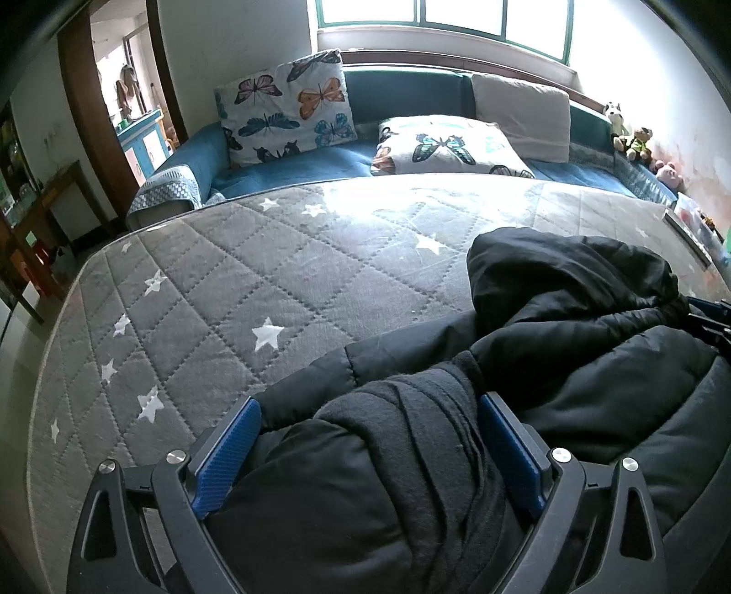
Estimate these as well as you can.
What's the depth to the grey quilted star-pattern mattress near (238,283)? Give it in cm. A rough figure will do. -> 19cm
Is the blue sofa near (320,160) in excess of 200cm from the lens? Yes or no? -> no
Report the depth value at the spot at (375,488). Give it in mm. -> 79mm
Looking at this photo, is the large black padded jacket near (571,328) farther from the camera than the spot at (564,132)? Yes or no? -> no
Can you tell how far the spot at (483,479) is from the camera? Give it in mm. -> 81mm
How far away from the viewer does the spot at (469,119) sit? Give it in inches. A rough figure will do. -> 39in
